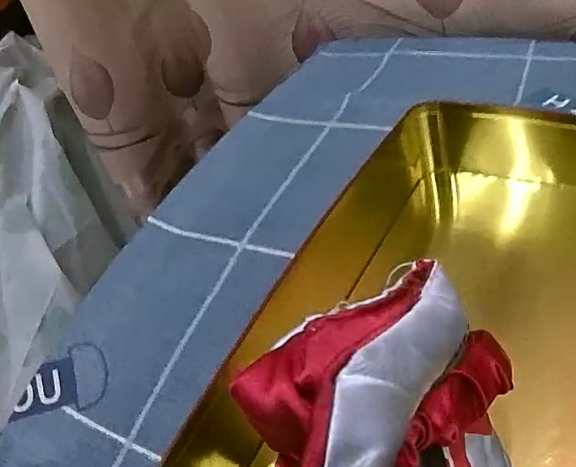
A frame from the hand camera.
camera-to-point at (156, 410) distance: 22.2 cm
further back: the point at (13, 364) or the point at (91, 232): The point at (91, 232)
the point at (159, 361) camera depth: 24.3 cm
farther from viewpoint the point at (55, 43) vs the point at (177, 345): The point at (55, 43)
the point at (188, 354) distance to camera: 24.1 cm
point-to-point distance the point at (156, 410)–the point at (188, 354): 3.3 cm
